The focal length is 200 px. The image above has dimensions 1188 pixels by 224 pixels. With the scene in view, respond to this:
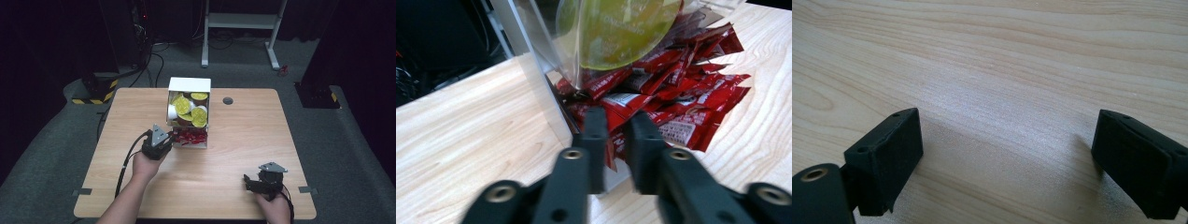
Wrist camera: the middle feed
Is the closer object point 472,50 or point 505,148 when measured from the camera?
point 505,148

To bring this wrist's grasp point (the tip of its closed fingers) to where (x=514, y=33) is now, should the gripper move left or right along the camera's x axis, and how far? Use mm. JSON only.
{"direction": "left", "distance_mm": 61}

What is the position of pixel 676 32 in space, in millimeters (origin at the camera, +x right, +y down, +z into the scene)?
(44, -43, 109)

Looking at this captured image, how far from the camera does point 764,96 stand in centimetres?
24.8

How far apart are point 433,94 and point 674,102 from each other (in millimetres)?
402

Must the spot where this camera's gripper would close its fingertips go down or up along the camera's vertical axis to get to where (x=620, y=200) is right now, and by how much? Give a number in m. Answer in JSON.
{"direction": "down", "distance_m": 0.074}

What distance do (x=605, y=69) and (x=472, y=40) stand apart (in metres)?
1.515

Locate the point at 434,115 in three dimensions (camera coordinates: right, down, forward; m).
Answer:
(-0.249, 0.005, 0.314)

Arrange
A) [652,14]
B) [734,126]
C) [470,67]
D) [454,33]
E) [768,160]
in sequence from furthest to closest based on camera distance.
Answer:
1. [470,67]
2. [454,33]
3. [734,126]
4. [768,160]
5. [652,14]

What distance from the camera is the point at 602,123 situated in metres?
0.087

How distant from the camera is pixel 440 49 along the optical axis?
1.372 m

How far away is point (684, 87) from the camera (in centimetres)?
12.5

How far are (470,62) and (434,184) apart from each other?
4.833 ft

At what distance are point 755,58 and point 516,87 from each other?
0.371 metres

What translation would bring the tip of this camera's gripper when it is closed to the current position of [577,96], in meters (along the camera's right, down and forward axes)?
(-0.020, -0.017, 0.012)

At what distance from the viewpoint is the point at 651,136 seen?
7.8 cm

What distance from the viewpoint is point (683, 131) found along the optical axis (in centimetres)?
11.8

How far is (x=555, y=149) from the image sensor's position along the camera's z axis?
0.781 ft

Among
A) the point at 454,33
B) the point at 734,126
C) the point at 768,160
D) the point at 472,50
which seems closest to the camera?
the point at 768,160

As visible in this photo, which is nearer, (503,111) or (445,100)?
(503,111)

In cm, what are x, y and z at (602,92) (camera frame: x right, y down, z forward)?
(0.4, -1.0, 9.7)

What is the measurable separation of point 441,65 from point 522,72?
151.8 centimetres

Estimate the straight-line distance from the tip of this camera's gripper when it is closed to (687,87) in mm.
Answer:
56

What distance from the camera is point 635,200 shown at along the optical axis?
0.609 ft

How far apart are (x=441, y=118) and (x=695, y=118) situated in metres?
0.349

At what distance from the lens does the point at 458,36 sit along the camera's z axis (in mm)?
1297

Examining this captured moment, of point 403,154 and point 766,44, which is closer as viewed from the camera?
point 403,154
